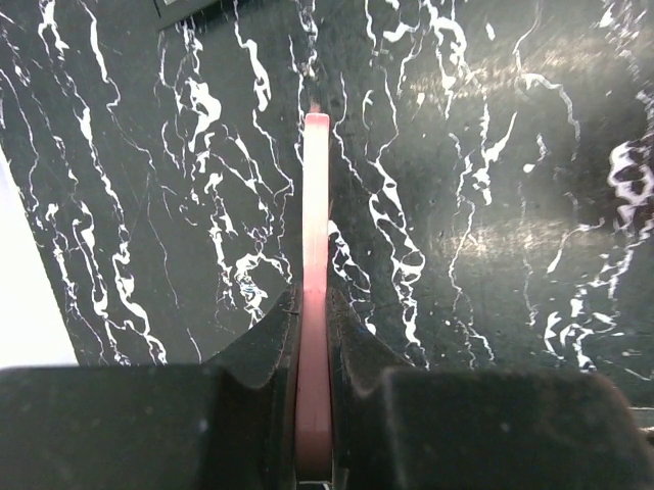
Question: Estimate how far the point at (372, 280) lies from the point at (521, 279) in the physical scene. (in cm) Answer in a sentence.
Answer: A string stretched from the point at (521, 279) to the point at (372, 280) would measure 11.4 cm.

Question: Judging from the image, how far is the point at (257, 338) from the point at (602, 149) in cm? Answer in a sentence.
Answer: Measured in 3D, the distance from the point at (257, 338) to the point at (602, 149) is 28.1 cm.

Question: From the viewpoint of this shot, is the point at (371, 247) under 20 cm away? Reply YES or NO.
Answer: NO

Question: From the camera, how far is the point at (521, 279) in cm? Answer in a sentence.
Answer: Measured from the camera, the point at (521, 279) is 30.1 cm away.

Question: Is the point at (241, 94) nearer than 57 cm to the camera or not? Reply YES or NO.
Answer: YES

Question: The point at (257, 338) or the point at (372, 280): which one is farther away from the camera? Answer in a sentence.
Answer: In this photo, of the point at (257, 338) and the point at (372, 280), the more distant one is the point at (372, 280).

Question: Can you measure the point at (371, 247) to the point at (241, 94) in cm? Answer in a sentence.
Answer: Taking depth into account, the point at (371, 247) and the point at (241, 94) are 16.2 cm apart.

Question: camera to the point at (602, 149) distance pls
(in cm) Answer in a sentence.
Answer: The camera sees the point at (602, 149) at a depth of 26.5 cm.

